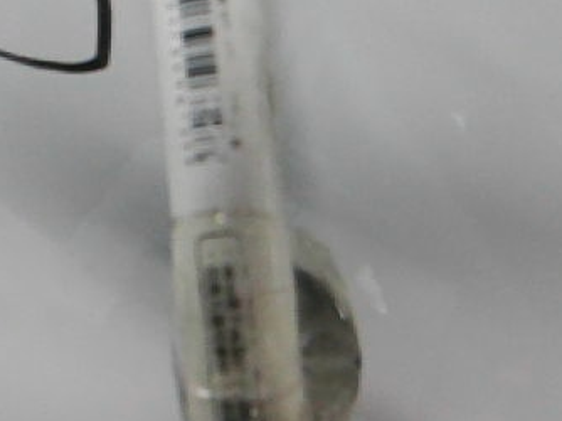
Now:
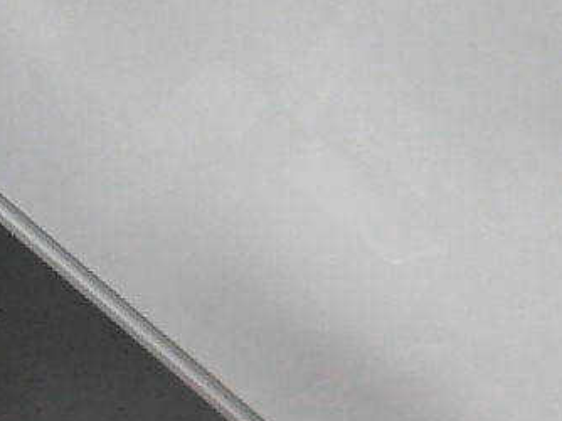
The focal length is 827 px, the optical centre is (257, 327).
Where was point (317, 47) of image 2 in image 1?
[119, 322]
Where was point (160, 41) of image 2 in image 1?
out of view
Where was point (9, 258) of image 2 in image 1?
out of view
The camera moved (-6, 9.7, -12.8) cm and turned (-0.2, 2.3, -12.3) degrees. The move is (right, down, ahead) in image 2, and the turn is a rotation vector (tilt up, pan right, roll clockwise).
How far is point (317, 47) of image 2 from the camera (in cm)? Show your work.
In image 1: (119, 322)
Lens distortion: small
Corrected for the turn = (119, 322) rotated by (0.2, -2.3, 12.3) degrees = (89, 286)
Disparity in y = 286 − 47 = 239 px
Pixels from centre = 286 − 327 = -41 px
Depth = (focal length × move down − pixels from centre × move ahead) ÷ disparity = (827 × 9.7 − (-41) × (-12.8)) ÷ 239 = (8021.9 − 524.8) ÷ 239 = 7497.1 ÷ 239 = 31.4 cm
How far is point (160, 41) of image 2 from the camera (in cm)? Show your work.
In image 1: out of view, so can't triangulate
Depth by eye ≈ 34.9 cm
